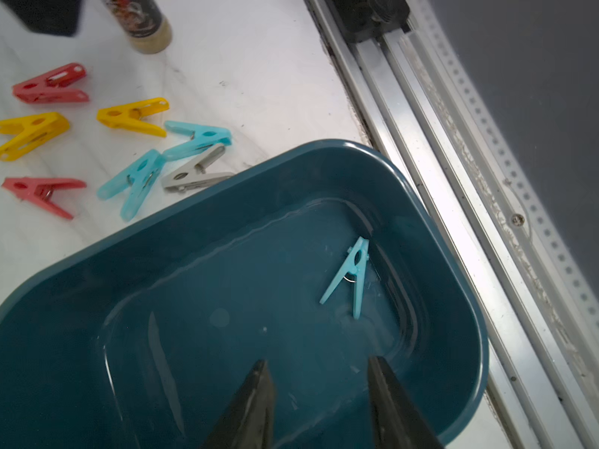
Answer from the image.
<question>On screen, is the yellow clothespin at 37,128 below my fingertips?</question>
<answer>No.</answer>
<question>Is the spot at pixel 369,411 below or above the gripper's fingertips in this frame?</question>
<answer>In the frame, the spot at pixel 369,411 is below the gripper's fingertips.</answer>
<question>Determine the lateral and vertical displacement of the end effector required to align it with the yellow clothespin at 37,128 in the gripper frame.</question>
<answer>It's 21.2 cm left and 6.2 cm up.</answer>
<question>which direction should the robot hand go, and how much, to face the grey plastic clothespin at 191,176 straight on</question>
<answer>About 9.6 cm left and 2.9 cm up.</answer>
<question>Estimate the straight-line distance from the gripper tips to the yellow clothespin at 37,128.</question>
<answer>It measures 26.3 cm.</answer>
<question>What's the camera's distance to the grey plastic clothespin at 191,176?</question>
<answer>The depth is 20.2 cm.</answer>
